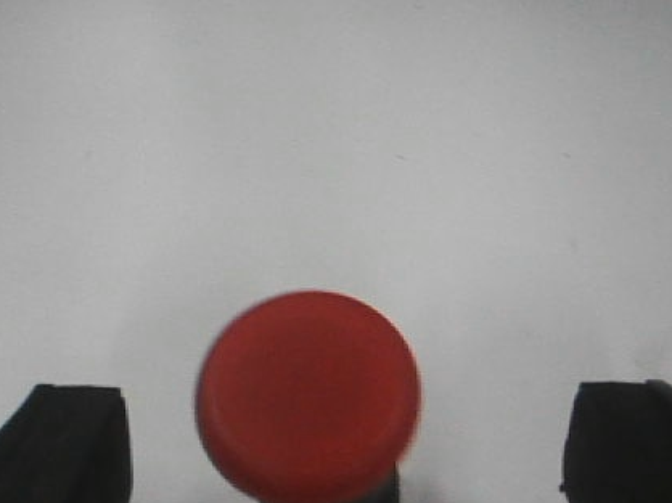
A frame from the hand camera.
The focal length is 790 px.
What's the depth of the spot at 372,434 in this frame (inches)?
5 inches

What's the depth of the spot at 190,396 in this frame (inches)?
8 inches

What's the depth of the spot at 470,53 in this frame (inches)?
11 inches

